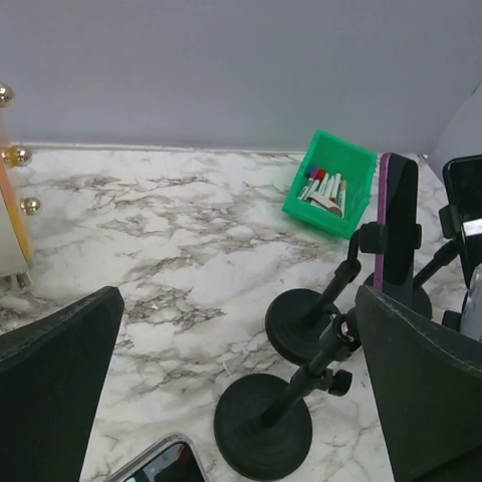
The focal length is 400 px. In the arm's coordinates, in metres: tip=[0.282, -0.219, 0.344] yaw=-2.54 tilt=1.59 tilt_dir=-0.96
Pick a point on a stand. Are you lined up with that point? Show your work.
Stand: at (263, 429)
Going straight down, the gripper lands at: (163, 476)
Offset right in the image ≈ 0.099 m
Offset up in the image ≈ 0.047 m
Image right, in the arm's axes = (cos(yaw), sin(yaw)) = (cos(-2.54), sin(-2.54)) = (-0.824, -0.566)
Image up, in the arm's axes = (-sin(yaw), cos(yaw)) = (0.566, -0.824)
Move = offset right * image right + offset up * image up = 0.099 * (-0.824, -0.566) + 0.047 * (0.566, -0.824) = (-0.055, -0.095) m
Target = tip + move = (0.282, -0.219) + (-0.055, -0.095) = (0.227, -0.314) m
Length of the move = sqrt((-0.055)^2 + (-0.095)^2) = 0.110 m
Lined up (within 0.02 m)? 0.110 >= 0.02, so no
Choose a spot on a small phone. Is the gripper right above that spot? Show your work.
Small phone: at (399, 171)
Going straight down, the gripper lands at: (163, 476)
Offset right in the image ≈ 0.156 m
Offset up in the image ≈ 0.199 m
Image right, in the arm's axes = (cos(yaw), sin(yaw)) = (cos(-2.54), sin(-2.54)) = (-0.824, -0.566)
Image up, in the arm's axes = (-sin(yaw), cos(yaw)) = (0.566, -0.824)
Move = offset right * image right + offset up * image up = 0.156 * (-0.824, -0.566) + 0.199 * (0.566, -0.824) = (-0.016, -0.252) m
Target = tip + move = (0.282, -0.219) + (-0.016, -0.252) = (0.266, -0.471) m
Length of the move = sqrt((-0.016)^2 + (-0.252)^2) = 0.253 m
Lined up (within 0.02 m)? 0.253 >= 0.02, so no
